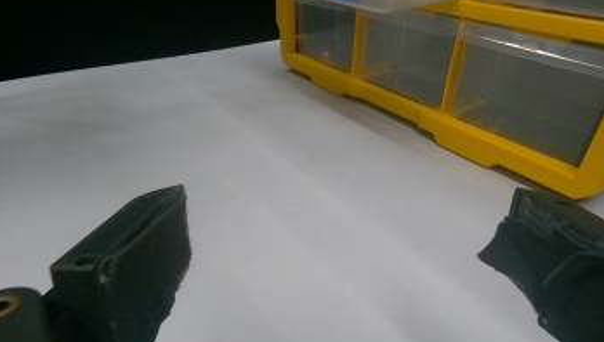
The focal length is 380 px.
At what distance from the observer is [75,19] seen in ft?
1.780

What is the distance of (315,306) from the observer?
7.66 inches

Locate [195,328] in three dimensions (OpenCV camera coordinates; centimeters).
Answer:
(-5.2, 7.8, 18.3)

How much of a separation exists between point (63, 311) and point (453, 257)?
210mm

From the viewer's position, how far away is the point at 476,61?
0.995 ft

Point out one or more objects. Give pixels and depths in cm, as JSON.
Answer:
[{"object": "organizer", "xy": [504, 141], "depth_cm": 30.0}]

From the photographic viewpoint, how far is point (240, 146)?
0.342 m

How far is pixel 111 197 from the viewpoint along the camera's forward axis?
27.5cm

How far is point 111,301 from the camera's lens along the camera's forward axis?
65 mm

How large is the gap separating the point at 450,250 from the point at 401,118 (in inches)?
7.67

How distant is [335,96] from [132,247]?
0.397 meters

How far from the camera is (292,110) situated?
1.348 ft

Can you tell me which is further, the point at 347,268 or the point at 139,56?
the point at 139,56

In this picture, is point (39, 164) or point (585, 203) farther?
point (39, 164)

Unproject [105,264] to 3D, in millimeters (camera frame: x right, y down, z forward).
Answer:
(-34, 16, 65)

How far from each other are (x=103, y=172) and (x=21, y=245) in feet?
0.279

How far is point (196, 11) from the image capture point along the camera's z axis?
64.4cm

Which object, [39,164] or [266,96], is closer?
[39,164]
